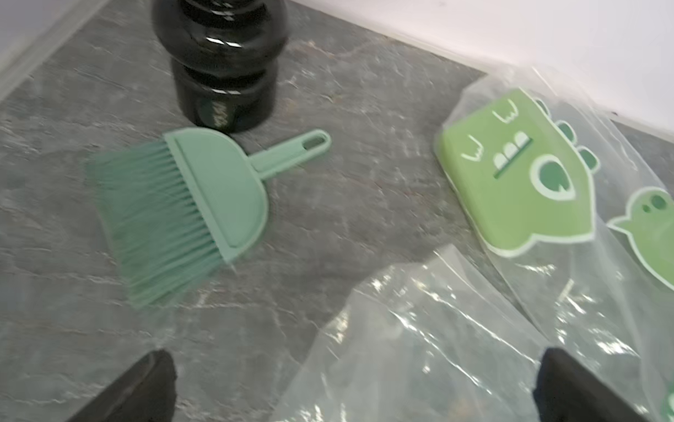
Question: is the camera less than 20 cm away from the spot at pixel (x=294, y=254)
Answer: No.

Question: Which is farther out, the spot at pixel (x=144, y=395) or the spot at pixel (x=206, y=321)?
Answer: spot at pixel (x=206, y=321)

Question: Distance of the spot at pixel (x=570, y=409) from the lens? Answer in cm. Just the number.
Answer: 8.7

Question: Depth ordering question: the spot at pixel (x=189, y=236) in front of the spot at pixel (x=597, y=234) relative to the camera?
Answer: Yes.

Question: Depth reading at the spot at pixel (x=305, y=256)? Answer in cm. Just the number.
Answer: 30.7

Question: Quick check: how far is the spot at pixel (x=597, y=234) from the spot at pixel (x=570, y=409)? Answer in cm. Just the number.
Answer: 35.8

